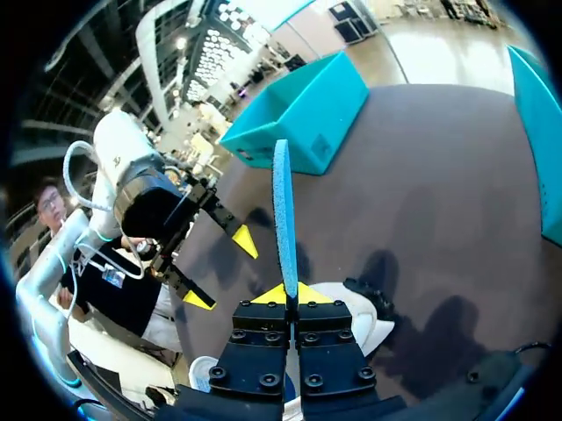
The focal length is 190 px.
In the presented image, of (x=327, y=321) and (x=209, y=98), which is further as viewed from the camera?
(x=209, y=98)

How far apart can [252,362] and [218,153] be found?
16.535ft

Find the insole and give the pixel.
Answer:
[283,220]

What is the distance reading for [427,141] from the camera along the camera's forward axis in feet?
0.765

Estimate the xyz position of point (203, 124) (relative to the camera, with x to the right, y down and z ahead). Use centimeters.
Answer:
(-322.8, -330.1, 549.4)

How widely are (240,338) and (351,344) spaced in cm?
4.7

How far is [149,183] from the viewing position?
14.1 cm

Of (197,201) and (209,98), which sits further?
(209,98)

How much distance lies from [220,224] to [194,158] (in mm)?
3103

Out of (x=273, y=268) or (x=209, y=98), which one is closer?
(x=273, y=268)

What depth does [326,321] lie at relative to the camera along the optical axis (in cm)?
7.1

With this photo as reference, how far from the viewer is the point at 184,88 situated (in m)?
4.569

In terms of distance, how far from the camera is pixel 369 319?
0.131 m

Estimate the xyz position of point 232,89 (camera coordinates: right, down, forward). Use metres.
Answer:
(-2.118, -4.418, 5.079)

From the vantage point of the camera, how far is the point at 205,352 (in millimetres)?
328

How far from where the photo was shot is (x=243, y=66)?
4.501 m

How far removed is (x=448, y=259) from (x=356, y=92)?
0.407 meters

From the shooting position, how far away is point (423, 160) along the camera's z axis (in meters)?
0.228
